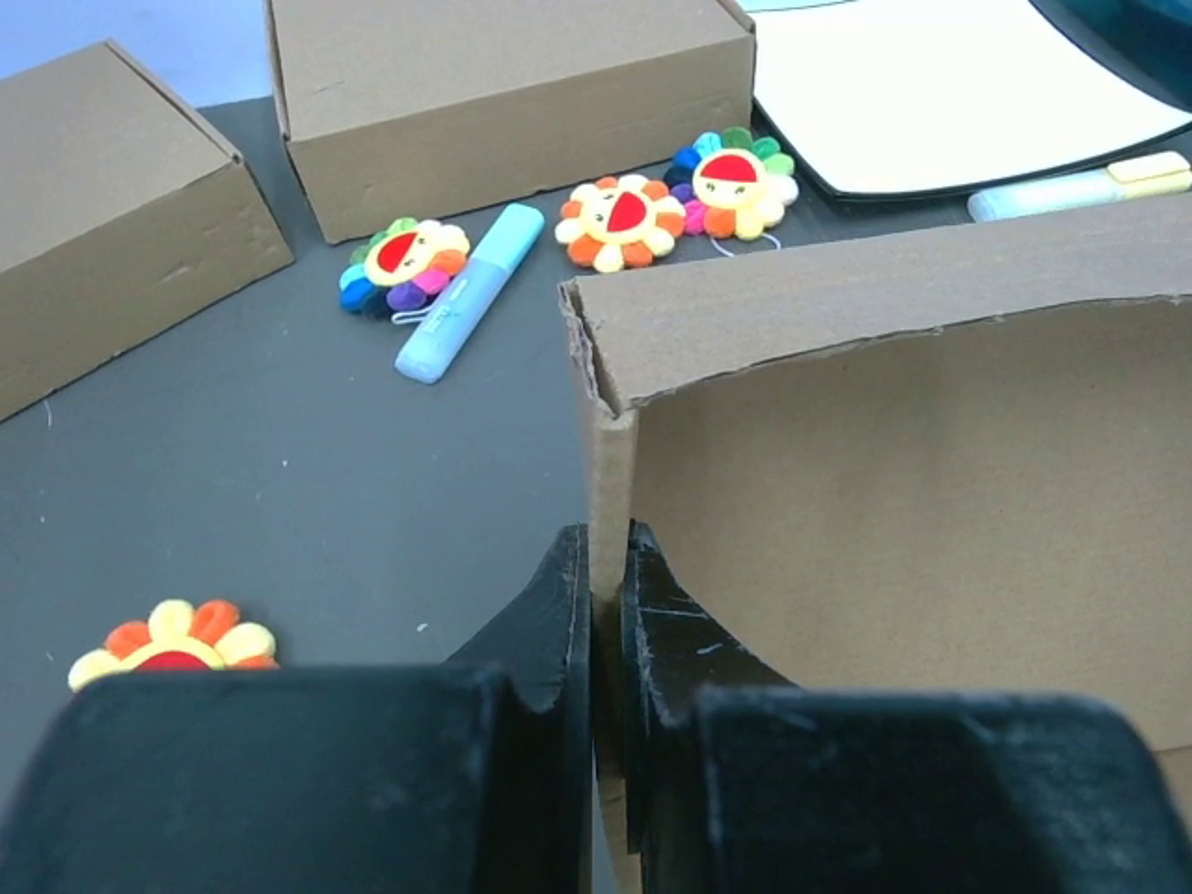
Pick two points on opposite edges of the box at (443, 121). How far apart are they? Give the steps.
True size ≈ 26.0 cm
Opposite edges: (280, 121), (747, 121)
Size in the image = 747 - 280 = 467 px
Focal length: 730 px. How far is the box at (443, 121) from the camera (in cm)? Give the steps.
Depth = focal length * true size / size in the image = 730 * 26.0 / 467 = 40.6 cm
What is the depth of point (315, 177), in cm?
37.5
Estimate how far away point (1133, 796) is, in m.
0.031
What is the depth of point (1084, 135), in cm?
39.9
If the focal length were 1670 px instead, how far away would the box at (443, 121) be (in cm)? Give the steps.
Depth = focal length * true size / size in the image = 1670 * 26.0 / 467 = 93.0 cm
